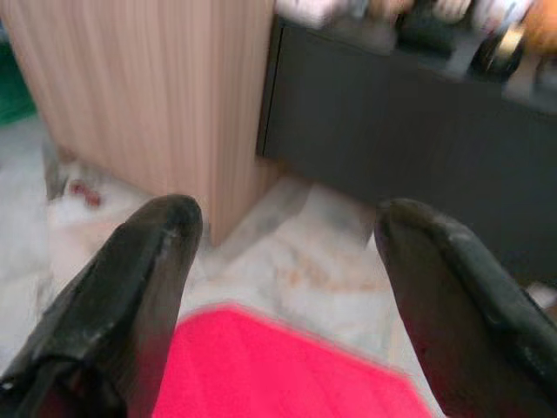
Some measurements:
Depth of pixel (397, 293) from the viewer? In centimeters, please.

9 cm

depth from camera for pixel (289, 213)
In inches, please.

42 in

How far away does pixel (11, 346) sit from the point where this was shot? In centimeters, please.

71 cm

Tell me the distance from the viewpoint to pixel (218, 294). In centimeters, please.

84 cm

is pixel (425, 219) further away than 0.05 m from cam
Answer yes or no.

yes

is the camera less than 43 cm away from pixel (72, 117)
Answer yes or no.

no

